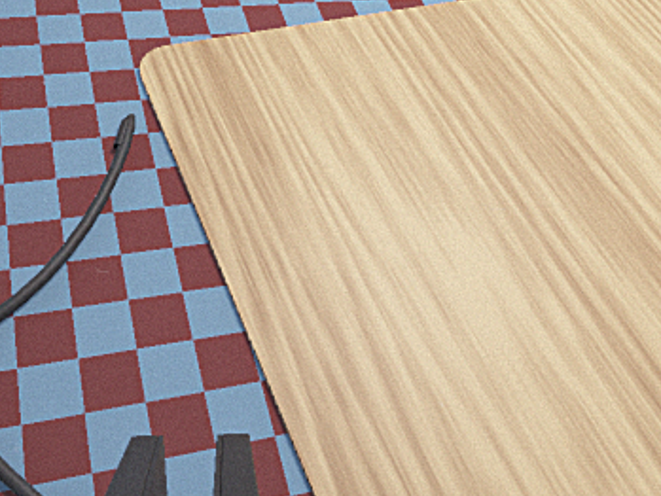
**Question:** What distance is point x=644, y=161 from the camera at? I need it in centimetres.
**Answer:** Around 32.4 cm

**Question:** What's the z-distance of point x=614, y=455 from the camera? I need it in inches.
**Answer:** Around 8.9 in

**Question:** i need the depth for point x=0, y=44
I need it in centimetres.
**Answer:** Around 27.6 cm

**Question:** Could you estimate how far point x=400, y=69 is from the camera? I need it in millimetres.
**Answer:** Around 325 mm

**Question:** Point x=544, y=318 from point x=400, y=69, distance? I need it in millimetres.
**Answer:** Around 150 mm

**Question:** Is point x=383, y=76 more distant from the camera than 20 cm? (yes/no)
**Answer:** Yes

